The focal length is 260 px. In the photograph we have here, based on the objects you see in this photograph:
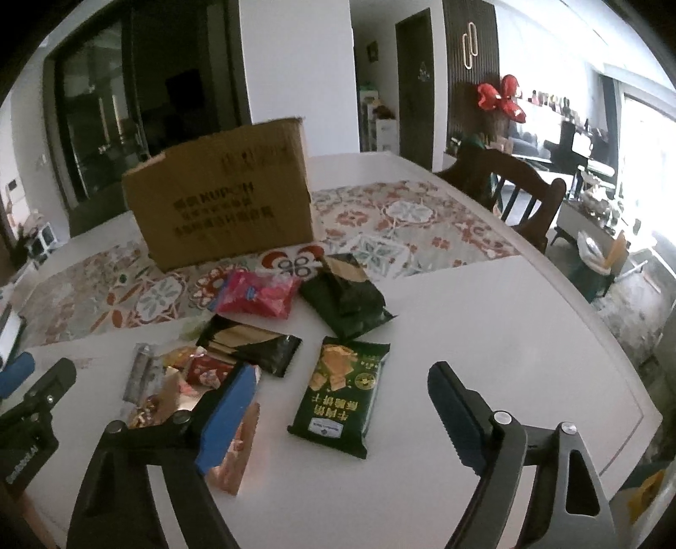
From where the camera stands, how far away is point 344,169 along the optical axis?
0.568 m

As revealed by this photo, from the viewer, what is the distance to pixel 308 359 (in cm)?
19.6

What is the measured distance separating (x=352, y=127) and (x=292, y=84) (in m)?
0.434

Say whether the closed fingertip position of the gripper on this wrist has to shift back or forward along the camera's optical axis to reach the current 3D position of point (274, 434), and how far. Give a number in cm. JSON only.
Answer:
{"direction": "forward", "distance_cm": 2.2}

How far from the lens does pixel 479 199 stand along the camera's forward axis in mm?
622

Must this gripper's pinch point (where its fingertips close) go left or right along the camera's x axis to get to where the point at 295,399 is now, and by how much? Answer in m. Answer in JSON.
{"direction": "left", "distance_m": 0.034}

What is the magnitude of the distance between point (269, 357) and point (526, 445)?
176 millimetres

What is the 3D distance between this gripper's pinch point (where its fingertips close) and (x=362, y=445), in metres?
0.057

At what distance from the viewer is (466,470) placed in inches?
4.77

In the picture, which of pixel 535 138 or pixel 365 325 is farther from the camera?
pixel 535 138

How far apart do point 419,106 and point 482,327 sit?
317.5cm

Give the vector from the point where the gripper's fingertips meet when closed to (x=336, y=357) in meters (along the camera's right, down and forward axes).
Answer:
(-0.005, 0.011, 0.054)

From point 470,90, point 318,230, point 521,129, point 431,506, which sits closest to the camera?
point 431,506

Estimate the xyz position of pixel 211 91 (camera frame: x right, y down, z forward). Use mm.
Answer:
(-783, -1203, 1072)

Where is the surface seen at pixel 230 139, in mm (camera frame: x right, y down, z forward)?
(-115, -155, 217)

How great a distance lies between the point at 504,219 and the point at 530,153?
287.5cm

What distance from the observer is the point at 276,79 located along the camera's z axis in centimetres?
100.5

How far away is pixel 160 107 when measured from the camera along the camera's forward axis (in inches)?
39.12

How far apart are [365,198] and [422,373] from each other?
32.7 cm

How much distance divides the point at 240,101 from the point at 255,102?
0.085 meters

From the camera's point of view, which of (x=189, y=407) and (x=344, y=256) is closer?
(x=189, y=407)

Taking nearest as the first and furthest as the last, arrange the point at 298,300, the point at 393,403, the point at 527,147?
1. the point at 393,403
2. the point at 298,300
3. the point at 527,147

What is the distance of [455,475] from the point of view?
0.394ft

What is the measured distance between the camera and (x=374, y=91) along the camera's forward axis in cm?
311.9

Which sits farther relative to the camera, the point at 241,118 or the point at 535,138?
the point at 535,138

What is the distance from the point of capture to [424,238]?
1.038 ft

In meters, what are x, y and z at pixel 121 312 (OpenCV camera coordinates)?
(-0.289, 0.028, 0.251)
